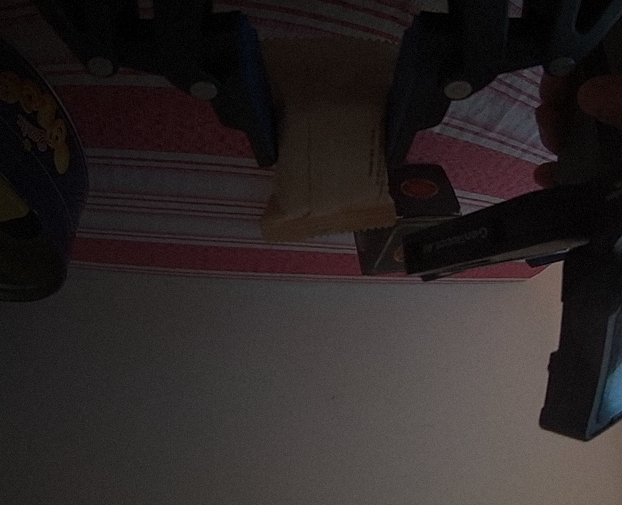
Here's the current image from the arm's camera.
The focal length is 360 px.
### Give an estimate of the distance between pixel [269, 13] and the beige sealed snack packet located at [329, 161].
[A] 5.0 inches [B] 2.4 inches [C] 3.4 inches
C

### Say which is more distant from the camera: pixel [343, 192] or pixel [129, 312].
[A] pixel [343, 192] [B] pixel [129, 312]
B

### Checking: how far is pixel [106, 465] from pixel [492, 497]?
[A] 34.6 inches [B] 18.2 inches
B

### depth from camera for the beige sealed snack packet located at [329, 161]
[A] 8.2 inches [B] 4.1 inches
B

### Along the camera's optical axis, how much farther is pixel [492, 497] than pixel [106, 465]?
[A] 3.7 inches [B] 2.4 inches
B

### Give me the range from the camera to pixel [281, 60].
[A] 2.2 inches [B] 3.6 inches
B

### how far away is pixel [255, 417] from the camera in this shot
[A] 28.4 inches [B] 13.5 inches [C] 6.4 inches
B

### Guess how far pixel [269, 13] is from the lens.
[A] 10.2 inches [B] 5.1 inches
B

